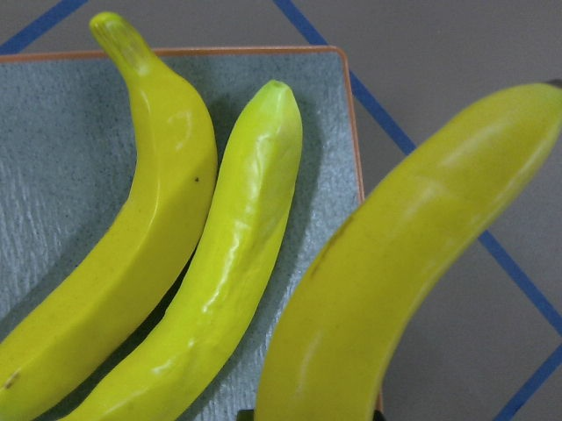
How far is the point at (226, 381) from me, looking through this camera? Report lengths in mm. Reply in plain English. In camera coordinates, the point at (226, 381) has a depth of 214 millimetres.
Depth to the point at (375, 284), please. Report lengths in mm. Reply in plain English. Looking through the camera, the point at (375, 284) is about 130 millimetres away.
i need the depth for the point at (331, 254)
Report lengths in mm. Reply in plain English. The z-distance from the camera to the point at (331, 254) is 142 millimetres.
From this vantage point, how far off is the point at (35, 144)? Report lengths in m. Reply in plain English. The distance from the camera to the point at (35, 144) is 0.20 metres.
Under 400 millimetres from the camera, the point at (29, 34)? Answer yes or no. yes
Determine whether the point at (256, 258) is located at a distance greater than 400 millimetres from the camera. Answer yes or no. no
